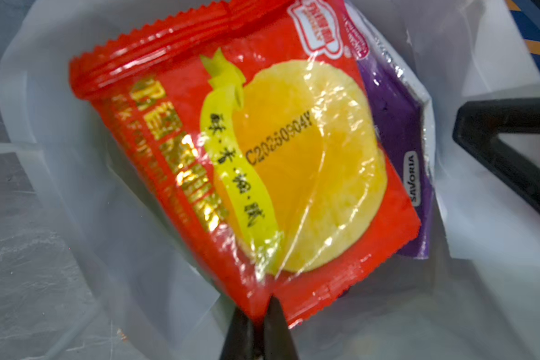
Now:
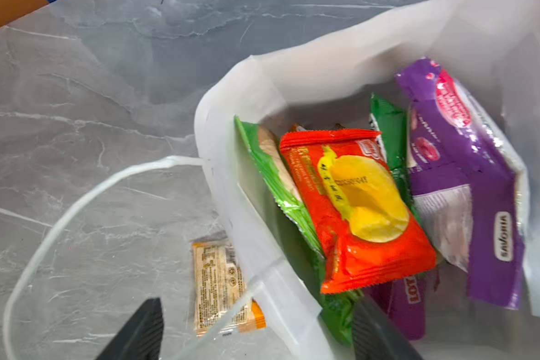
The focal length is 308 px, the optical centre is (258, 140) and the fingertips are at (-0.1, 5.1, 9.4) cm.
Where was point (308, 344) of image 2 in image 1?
[193, 347]
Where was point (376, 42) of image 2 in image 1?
out of view
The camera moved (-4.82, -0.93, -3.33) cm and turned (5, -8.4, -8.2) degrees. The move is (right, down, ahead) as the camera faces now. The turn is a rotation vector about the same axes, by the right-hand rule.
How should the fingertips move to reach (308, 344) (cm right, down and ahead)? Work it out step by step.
In image 1: (193, 347)
Lens distortion: small
Corrected for the turn = (193, 347) rotated by (-5, 8.4, 8.2) degrees = (205, 373)
Parallax in x = 205 − 308 = -103 px
Pixels from centre = 205 − 258 = -53 px
Depth = (focal length × move right − pixels from centre × move ahead) / parallax = (308 × (-4.82) − (-53) × (-3.33)) / (-103) = (-1484.56 − 176.49) / (-103) = -1661.05 / (-103) = 16.1 cm
Right of the camera ≈ 2.6 cm
Down from the camera ≈ 10.0 cm
Offset = (right, down, depth) − fingertips = (2.6, 10.0, 16.1) − (-0.1, 5.1, 9.4) = (2.7, 4.9, 6.7) cm
Between the fingers? no
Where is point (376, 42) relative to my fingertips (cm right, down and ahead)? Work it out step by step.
In image 1: out of view, so can't triangulate
Estimated depth ≈ 17.9 cm
Right of the camera ≈ 6.9 cm
Down from the camera ≈ -5.3 cm
Offset = (right, down, depth) − fingertips = (6.9, -5.3, 17.9) − (-0.1, 5.1, 9.4) = (7.0, -10.4, 8.5) cm
Between the fingers? no
